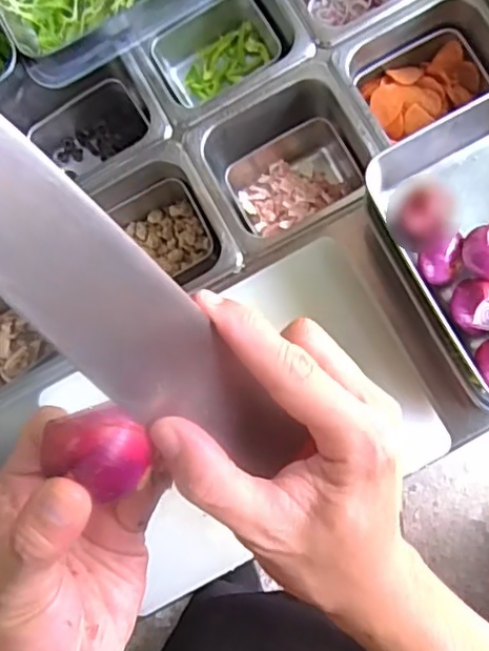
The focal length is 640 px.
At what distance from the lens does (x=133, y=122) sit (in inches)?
31.18

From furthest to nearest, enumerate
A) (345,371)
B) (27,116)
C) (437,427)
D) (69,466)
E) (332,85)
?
(27,116), (332,85), (437,427), (345,371), (69,466)

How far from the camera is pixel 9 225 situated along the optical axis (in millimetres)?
186

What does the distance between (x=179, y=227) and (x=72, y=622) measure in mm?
543

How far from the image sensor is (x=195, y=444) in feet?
0.804

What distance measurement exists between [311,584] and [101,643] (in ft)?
0.356

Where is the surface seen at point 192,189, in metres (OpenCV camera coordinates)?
(-0.055, -0.147, 0.705)

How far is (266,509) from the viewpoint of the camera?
25.3 centimetres

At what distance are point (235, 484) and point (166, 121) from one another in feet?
1.783

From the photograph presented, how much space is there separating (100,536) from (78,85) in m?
0.608

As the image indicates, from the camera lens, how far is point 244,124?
27.51 inches

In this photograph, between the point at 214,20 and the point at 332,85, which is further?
the point at 214,20

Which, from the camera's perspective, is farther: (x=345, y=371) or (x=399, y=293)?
(x=399, y=293)

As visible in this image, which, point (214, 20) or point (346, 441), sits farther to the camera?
point (214, 20)

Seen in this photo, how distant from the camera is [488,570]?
1263 mm

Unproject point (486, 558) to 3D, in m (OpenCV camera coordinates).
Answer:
(0.503, 0.486, 1.272)

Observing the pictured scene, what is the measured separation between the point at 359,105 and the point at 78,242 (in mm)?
541

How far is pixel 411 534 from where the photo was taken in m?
1.328

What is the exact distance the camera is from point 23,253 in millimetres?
191

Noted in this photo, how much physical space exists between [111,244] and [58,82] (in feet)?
1.982

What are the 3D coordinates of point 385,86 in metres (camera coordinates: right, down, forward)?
(0.159, -0.267, 0.716)

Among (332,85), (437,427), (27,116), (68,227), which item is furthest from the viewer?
(27,116)

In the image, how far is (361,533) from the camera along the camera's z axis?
25.7cm
